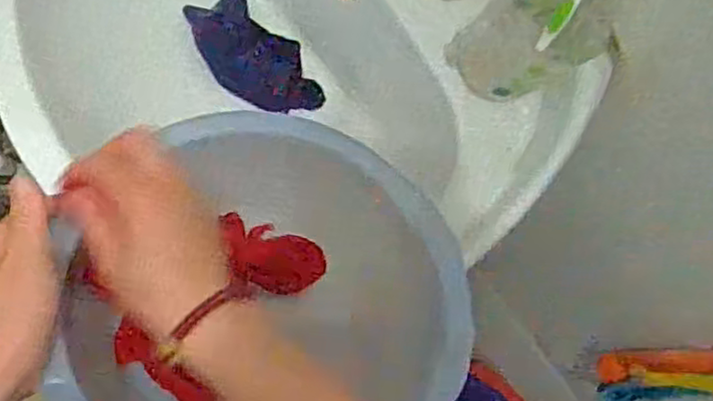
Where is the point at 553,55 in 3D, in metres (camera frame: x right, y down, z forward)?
(0.155, -0.115, 0.635)

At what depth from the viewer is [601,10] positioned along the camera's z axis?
0.62 metres

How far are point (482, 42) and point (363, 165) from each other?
0.22m

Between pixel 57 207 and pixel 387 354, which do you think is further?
pixel 387 354

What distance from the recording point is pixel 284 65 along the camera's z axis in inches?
30.66

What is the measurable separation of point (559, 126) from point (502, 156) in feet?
0.17

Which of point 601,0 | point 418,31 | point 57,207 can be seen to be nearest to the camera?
point 57,207

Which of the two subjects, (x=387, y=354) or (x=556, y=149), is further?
(x=556, y=149)

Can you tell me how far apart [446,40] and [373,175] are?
8.69 inches

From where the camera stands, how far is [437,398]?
0.47 metres

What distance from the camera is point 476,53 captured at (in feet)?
2.15

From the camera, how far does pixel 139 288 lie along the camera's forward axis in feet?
1.28

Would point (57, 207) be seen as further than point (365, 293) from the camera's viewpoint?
No

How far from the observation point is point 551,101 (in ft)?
2.12

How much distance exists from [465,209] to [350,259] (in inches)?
6.29

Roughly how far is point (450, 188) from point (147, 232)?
1.054 ft

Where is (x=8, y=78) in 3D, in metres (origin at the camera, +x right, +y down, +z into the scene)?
(-0.282, -0.100, 0.551)

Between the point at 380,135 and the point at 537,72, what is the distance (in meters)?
0.16

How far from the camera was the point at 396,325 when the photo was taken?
0.49m

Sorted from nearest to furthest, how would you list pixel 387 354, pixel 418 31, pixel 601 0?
pixel 387 354 → pixel 601 0 → pixel 418 31

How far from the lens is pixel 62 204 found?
16.56 inches

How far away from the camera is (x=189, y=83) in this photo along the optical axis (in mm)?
751

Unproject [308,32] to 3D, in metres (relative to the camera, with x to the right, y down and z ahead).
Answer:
(-0.053, -0.172, 0.761)
